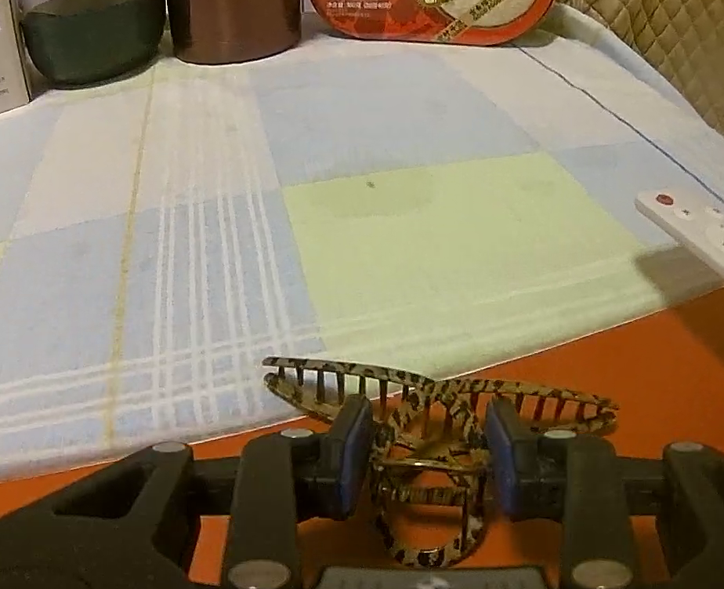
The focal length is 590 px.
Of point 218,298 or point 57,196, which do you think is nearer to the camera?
point 218,298

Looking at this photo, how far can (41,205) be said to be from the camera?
0.28m

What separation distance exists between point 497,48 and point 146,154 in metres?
0.29

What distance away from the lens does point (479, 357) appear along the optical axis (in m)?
0.20

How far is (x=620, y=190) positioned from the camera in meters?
0.28

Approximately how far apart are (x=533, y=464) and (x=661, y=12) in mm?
648

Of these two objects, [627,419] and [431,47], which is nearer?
[627,419]

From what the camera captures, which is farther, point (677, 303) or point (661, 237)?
point (661, 237)

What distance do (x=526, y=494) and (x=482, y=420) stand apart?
0.06m

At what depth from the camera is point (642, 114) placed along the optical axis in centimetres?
34.8

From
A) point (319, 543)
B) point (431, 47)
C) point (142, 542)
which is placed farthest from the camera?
point (431, 47)

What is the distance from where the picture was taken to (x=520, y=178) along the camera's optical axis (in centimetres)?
28.6

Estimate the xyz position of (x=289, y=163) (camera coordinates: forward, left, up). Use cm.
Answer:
(29.9, 3.8, 6.7)

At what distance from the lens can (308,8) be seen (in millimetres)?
508

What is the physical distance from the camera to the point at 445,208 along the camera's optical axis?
265mm

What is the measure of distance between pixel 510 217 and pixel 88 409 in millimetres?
194

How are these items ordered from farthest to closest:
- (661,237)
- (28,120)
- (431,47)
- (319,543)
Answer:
(431,47)
(28,120)
(661,237)
(319,543)

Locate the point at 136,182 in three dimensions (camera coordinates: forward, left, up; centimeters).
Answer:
(29.0, 12.0, 5.7)

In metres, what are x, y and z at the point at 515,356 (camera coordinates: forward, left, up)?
(0.197, -0.053, -0.022)

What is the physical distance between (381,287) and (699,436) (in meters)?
0.13

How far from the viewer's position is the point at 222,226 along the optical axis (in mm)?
259

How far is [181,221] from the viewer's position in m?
0.26

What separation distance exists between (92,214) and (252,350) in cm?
13.2
